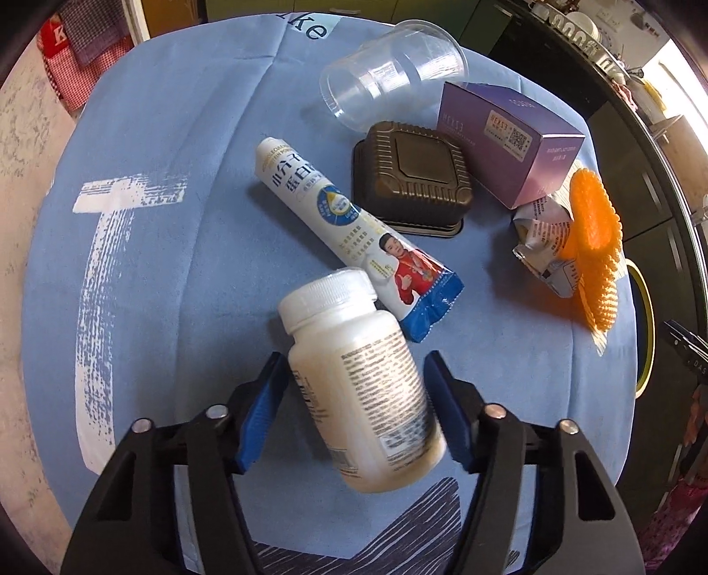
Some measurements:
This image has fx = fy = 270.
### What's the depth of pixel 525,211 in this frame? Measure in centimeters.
15.9 centimeters

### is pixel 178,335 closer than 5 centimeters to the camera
no

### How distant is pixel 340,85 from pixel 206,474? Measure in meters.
0.204 meters

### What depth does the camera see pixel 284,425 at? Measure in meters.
0.119 meters

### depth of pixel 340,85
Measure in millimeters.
140 millimeters

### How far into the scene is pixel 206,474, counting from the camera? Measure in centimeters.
4.9 centimeters

